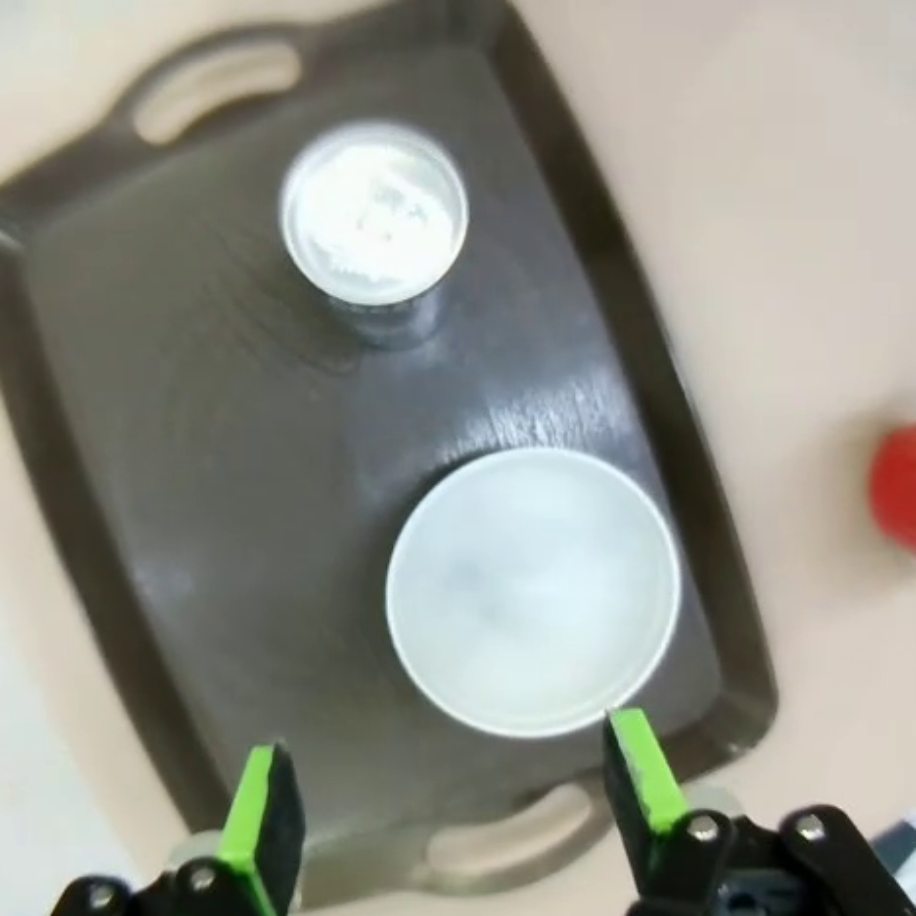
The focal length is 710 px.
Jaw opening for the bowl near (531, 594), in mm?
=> Approximately 118 mm.
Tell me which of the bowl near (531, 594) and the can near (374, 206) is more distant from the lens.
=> The bowl is farther.
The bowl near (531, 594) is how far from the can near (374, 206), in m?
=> That's roughly 0.188 m.
